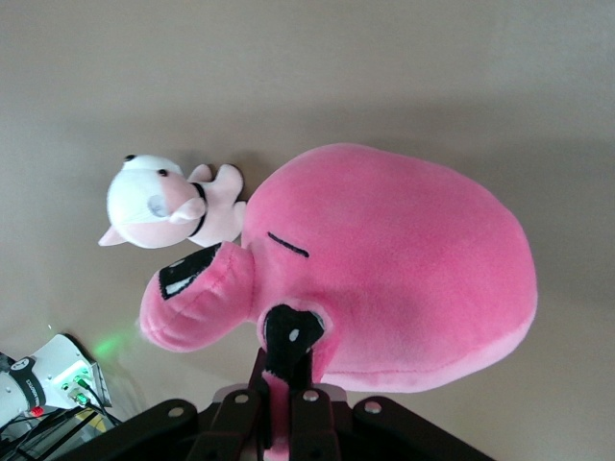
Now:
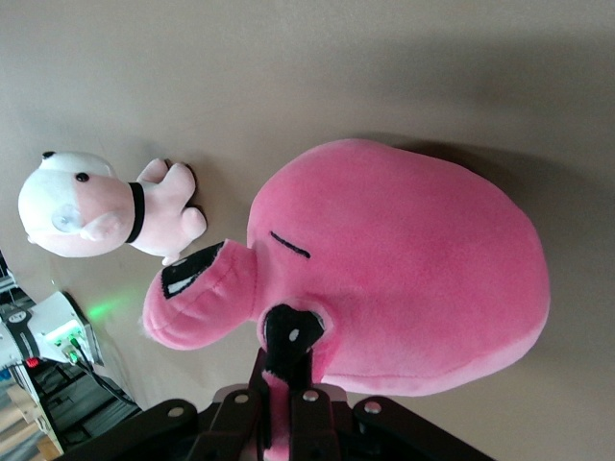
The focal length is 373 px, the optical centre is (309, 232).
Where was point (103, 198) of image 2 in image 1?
[181, 189]
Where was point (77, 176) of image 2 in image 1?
[159, 172]
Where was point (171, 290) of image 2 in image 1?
moved
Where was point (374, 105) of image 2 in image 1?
[411, 85]
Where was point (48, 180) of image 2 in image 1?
[137, 176]
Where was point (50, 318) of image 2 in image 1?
[54, 361]
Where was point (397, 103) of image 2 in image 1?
[429, 81]
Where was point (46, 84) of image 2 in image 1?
[68, 119]
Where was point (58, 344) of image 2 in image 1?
[64, 388]
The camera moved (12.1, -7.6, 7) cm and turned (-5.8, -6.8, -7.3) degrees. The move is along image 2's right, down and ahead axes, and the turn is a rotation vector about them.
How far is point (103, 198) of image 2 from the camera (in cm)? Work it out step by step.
Match in image 1: (181, 189)
Lens distortion: small
Without the rotation = (181, 189) rotated by (5.8, 6.8, 7.3) degrees = (235, 139)
Shift in x = 235 - 103 = 132 px
Pixels from centre = 235 - 309 = -74 px
Depth = (focal length * move right - pixels from centre * move ahead) / shift = (373 * 12.1 - (-74) * 7) / 132 = (4513.3 - (-518)) / 132 = 5031.3 / 132 = 38.1 cm
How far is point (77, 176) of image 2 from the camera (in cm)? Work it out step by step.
Match in image 1: (159, 172)
Lens distortion: small
Without the rotation = (159, 172) rotated by (5.8, 6.8, 7.3) degrees = (216, 120)
Shift in x = 216 - 77 = 139 px
Pixels from centre = 216 - 309 = -93 px
Depth = (focal length * move right - pixels from centre * move ahead) / shift = (373 * 12.1 - (-93) * 7) / 139 = (4513.3 - (-651)) / 139 = 5164.3 / 139 = 37.2 cm
